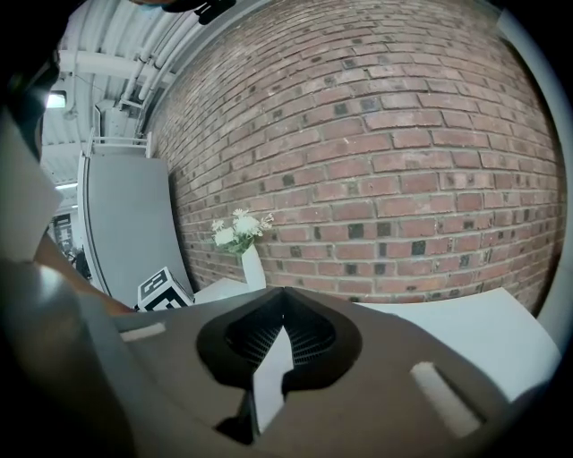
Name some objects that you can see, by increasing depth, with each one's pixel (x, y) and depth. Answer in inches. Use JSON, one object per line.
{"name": "white flower bouquet", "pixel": [235, 239], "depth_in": 15.3}
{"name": "white vase", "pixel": [255, 278], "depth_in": 19.1}

